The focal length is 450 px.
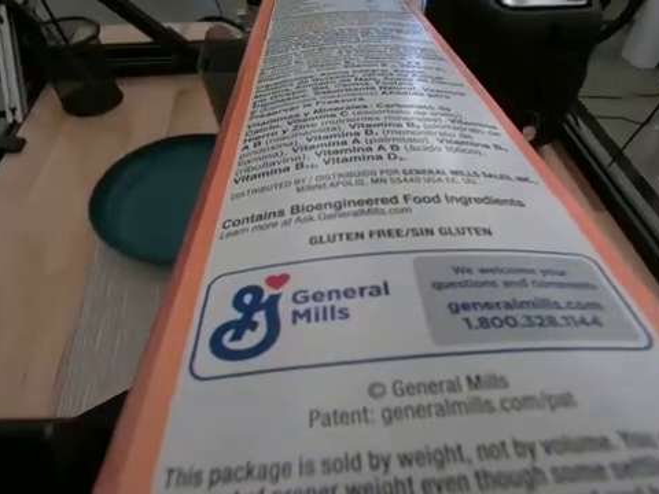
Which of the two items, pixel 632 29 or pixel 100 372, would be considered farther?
pixel 632 29

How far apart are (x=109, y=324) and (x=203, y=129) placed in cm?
31.9

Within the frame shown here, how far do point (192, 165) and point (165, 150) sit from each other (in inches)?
1.84

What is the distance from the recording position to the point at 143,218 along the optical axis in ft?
1.642

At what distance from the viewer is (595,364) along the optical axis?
0.057m

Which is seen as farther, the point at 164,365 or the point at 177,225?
the point at 177,225

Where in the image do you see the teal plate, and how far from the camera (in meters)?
(154, 196), 0.525 meters

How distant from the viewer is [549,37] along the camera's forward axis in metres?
0.474

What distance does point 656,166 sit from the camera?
75.33 inches

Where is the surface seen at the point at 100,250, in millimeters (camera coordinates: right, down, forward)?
(-240, 4, 476)

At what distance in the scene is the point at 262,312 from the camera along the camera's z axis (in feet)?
0.214

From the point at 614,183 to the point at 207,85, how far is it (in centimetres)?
53.3

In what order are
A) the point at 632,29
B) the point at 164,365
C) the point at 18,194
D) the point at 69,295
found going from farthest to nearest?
the point at 632,29 → the point at 18,194 → the point at 69,295 → the point at 164,365

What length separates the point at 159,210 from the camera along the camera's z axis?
0.509 m

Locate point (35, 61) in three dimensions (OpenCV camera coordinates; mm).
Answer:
(-429, -272, 664)

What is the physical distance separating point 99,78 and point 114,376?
461mm

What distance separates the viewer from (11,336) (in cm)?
40.6

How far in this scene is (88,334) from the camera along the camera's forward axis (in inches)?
16.09
